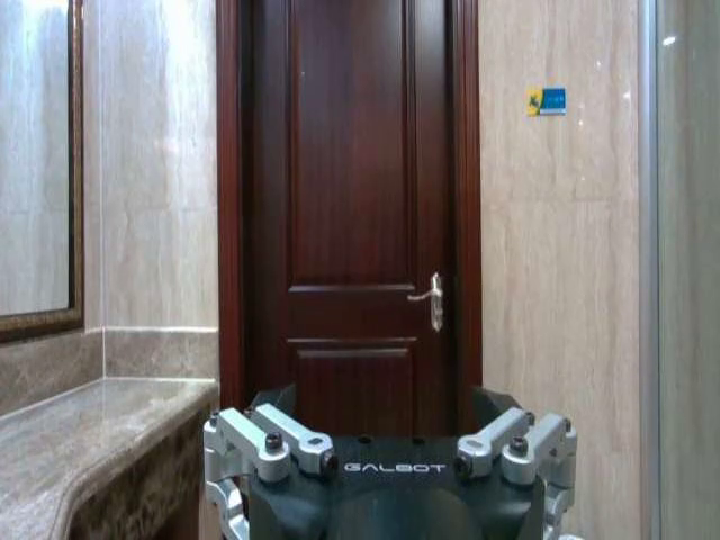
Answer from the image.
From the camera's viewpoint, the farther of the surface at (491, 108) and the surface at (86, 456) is the surface at (491, 108).
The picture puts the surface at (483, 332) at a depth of 117.7 cm.
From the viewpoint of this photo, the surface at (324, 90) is 129.6 cm away.
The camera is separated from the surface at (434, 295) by 126.4 cm.
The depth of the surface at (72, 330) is 104.3 cm.
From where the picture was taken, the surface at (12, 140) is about 119.2 cm away.
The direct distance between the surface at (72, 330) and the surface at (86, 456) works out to 50.5 cm.
